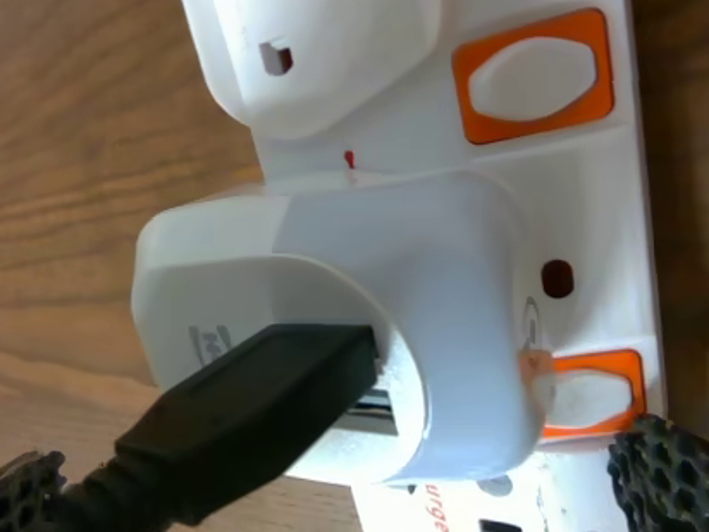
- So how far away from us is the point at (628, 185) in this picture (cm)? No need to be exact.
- 9cm.
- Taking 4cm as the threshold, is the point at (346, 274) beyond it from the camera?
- Yep.
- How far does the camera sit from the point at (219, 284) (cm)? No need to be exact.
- 8cm.
